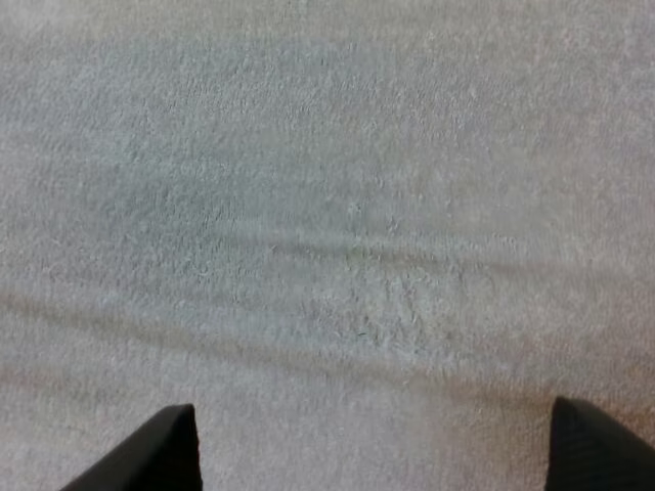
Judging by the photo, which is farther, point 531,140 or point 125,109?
point 125,109

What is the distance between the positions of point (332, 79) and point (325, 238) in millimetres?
111

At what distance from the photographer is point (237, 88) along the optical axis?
445 mm

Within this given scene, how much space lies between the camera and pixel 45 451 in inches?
17.01

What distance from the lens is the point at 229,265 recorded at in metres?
0.421

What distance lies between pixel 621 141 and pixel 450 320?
0.145 meters

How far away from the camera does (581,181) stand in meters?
0.371

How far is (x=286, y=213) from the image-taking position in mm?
417

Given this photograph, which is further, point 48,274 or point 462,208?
point 48,274

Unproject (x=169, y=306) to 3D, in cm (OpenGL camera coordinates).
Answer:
(-11.3, -3.5, -42.8)

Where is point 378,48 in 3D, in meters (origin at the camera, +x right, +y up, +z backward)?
(0.029, 0.139, -0.422)

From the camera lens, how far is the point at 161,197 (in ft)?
1.461

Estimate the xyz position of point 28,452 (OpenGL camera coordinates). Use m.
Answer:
(-0.213, -0.137, -0.435)

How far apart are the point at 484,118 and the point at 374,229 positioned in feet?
0.323

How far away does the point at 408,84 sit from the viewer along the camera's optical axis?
411mm

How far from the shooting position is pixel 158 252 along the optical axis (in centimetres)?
43.8

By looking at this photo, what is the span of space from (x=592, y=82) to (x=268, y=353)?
10.28 inches

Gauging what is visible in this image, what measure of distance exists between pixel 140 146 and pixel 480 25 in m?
0.252

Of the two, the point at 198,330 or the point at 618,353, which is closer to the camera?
the point at 618,353

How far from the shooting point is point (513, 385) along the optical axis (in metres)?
0.360

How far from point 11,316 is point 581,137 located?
41.0 centimetres
